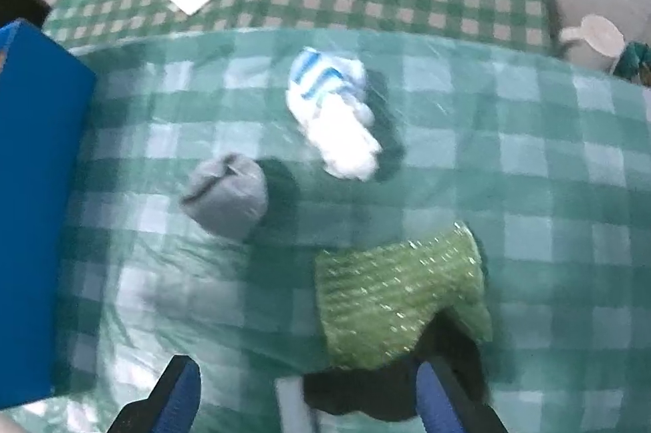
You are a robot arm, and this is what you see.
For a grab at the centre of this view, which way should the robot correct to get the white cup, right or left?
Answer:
Right
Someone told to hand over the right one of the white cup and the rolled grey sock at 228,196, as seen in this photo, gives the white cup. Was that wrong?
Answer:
No
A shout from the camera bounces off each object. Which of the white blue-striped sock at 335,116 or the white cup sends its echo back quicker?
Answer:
The white blue-striped sock
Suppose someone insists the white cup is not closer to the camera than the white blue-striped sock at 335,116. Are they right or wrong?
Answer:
Right
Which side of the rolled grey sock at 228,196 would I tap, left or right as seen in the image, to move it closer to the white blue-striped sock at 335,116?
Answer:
Left
